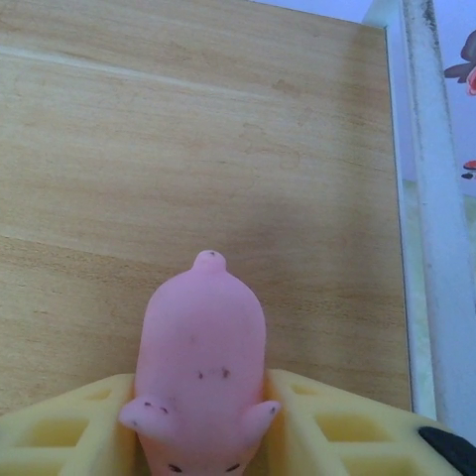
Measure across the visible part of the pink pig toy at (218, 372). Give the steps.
True size ≈ 2.6 cm
Edges: (138, 352), (263, 383)
Size in the image = √((263 − 138)² + (383 − 352)²) = 129 px
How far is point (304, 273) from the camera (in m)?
0.115
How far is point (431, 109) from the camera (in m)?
0.112
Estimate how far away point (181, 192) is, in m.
0.122
